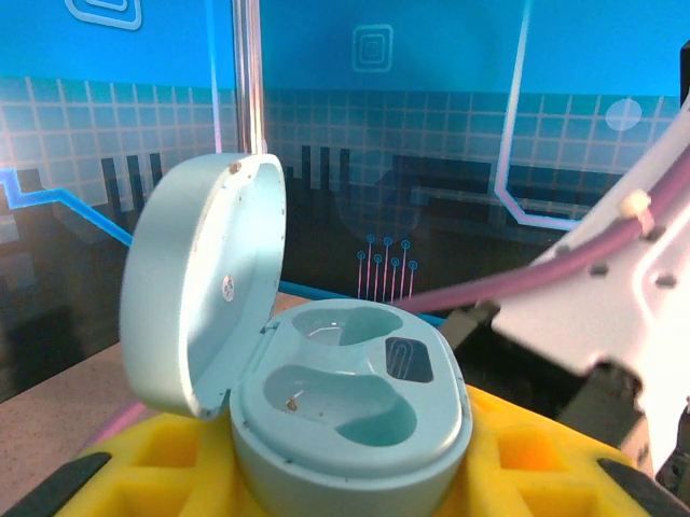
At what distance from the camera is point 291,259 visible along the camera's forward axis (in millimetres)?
946

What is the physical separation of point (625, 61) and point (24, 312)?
897 millimetres

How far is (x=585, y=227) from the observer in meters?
0.157

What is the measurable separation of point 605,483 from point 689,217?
0.127 metres

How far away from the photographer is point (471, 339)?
146mm

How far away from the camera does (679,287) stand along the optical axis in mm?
129

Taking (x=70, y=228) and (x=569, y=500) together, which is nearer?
(x=569, y=500)

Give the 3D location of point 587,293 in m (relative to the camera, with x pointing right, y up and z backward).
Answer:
(0.080, -0.012, -0.137)

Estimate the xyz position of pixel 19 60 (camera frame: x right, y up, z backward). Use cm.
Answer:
(-39.6, 24.0, -50.7)

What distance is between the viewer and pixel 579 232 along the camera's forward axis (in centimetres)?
15.8

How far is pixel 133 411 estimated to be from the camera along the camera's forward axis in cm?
53.5

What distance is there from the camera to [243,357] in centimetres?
8.4

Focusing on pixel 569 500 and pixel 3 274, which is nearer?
pixel 569 500

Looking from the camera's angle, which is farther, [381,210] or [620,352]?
[381,210]

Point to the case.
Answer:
(356, 420)

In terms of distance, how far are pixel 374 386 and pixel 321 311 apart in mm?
27

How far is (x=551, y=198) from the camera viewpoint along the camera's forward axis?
675mm

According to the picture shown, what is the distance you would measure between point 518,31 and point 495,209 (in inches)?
10.80
